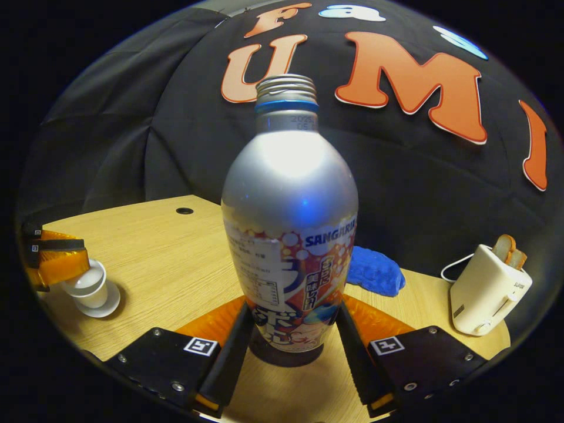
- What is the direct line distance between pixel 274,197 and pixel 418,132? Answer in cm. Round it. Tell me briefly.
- Roughly 41 cm.
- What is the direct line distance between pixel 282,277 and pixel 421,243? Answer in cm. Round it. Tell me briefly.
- Roughly 44 cm.
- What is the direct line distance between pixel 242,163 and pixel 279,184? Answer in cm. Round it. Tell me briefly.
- Roughly 2 cm.
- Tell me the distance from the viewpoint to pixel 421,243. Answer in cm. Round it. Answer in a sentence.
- The camera is 37 cm from pixel 421,243.
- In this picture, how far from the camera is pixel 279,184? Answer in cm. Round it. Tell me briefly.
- About 7 cm.
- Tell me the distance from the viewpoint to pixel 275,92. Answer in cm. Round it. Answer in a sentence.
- Its depth is about 7 cm.
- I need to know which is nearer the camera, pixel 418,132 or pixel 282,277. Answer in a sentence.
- Pixel 282,277 is nearer.
